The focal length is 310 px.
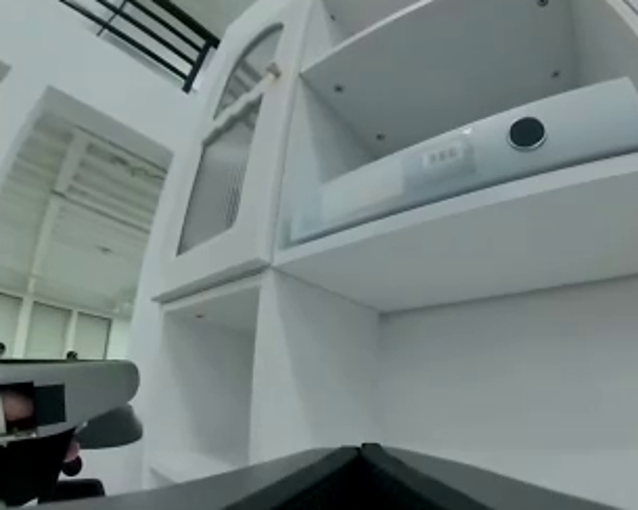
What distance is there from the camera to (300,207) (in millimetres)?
330

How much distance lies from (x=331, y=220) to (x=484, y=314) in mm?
250

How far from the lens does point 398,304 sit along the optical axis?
43.8 centimetres

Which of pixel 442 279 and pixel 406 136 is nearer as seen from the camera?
pixel 442 279

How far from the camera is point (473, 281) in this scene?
33.2 cm

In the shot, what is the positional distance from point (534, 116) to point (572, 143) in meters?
0.04

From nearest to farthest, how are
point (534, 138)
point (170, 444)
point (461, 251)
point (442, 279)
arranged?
point (534, 138) < point (461, 251) < point (442, 279) < point (170, 444)

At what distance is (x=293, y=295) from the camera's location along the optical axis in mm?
350

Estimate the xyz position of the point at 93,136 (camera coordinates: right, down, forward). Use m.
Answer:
(-1.346, -0.720, 1.685)

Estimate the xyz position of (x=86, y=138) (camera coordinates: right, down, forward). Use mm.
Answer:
(-1405, -720, 1700)

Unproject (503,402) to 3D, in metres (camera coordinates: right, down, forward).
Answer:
(0.227, 0.181, 0.325)

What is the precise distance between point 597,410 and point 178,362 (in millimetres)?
593

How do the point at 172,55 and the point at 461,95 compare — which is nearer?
the point at 461,95

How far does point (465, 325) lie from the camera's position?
393mm

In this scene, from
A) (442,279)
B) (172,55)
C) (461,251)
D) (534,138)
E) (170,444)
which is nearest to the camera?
(534,138)

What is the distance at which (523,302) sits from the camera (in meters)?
0.35

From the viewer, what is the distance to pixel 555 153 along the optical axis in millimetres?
176

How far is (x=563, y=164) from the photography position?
0.566ft

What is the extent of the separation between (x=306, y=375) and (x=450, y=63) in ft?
1.54

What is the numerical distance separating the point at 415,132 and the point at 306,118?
21.3cm

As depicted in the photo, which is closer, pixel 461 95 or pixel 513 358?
pixel 513 358

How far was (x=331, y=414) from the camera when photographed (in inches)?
13.59

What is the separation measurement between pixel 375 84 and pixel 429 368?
434 mm
